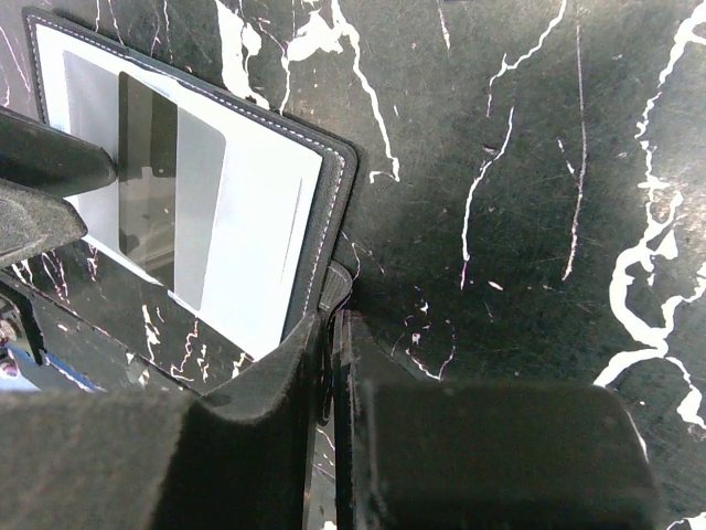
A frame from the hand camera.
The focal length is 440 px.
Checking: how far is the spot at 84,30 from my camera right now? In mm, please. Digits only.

169

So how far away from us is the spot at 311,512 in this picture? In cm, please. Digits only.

24.2

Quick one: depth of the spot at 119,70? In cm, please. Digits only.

16.4

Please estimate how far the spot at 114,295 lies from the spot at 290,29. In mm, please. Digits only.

190

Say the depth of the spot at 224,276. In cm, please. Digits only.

18.5

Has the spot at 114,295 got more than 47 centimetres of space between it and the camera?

No

